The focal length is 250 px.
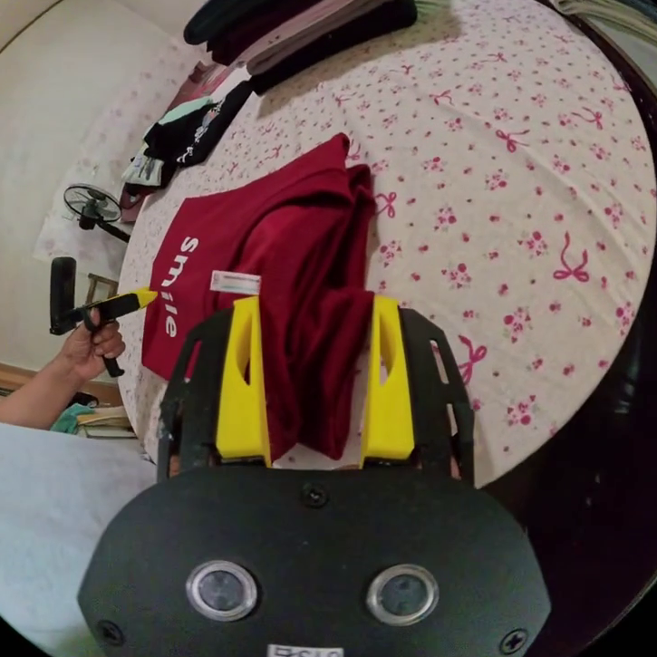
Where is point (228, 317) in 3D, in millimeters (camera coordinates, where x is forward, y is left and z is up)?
(99, 41, 4)

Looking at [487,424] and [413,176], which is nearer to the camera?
[487,424]

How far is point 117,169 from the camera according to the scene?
3.918 feet

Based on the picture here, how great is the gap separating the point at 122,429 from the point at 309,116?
1.109 m

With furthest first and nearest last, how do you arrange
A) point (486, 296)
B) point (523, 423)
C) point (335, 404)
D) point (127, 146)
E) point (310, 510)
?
point (127, 146) > point (335, 404) > point (486, 296) > point (523, 423) > point (310, 510)

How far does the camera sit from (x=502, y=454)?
4.31 inches

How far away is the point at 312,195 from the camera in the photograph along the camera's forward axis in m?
0.164

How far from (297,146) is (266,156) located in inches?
2.32

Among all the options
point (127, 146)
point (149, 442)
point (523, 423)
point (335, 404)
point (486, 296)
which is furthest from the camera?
point (127, 146)

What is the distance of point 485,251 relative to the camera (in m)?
0.130

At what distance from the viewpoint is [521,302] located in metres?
0.116

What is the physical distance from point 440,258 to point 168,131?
2.383 ft

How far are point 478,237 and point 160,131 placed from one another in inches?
29.34

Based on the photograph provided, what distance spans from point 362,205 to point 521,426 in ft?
0.569

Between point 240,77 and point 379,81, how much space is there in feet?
2.039

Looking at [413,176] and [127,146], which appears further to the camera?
[127,146]

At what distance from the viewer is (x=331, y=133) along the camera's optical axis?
8.57 inches

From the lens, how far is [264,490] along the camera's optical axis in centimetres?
4.8

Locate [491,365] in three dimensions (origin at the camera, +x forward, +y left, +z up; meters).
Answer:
(0.122, -0.088, -0.022)

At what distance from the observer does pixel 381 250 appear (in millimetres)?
167

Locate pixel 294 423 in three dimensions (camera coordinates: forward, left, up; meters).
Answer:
(0.146, 0.019, -0.057)

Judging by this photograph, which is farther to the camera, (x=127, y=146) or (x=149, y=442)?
(x=127, y=146)

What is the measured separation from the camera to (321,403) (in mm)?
150
